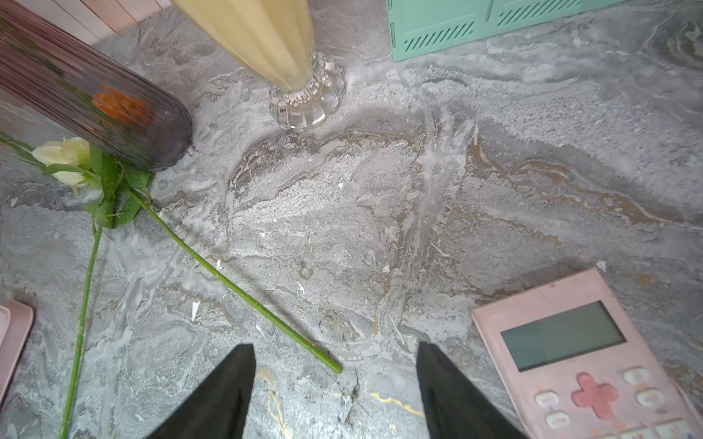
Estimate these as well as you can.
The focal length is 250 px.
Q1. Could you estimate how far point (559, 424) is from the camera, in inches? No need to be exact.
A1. 6

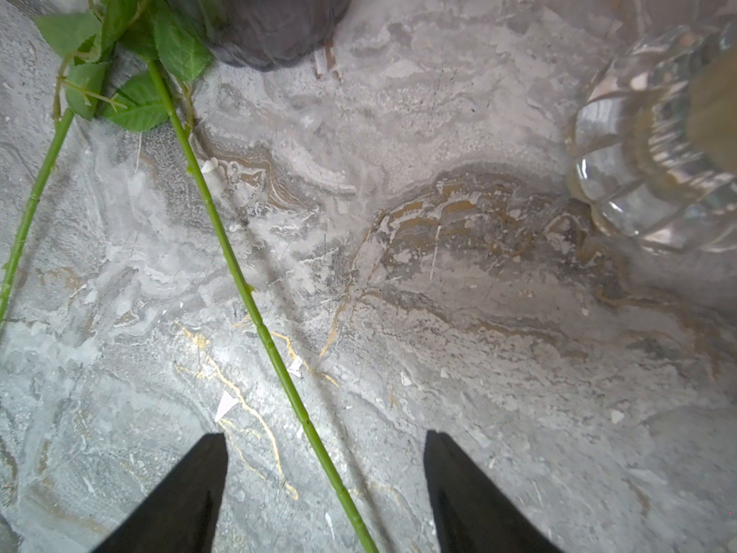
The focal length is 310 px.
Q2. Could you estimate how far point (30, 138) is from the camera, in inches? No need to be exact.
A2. 7

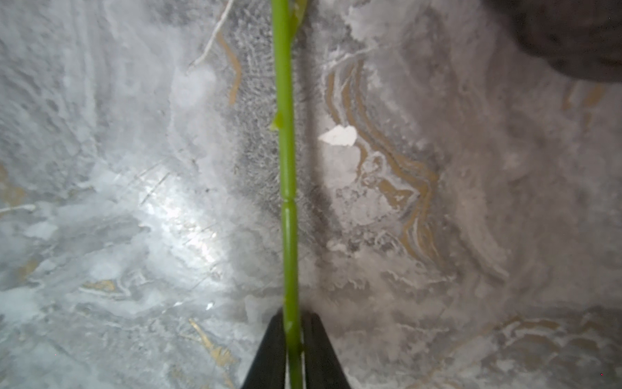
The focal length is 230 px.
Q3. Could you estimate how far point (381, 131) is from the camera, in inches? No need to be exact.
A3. 3

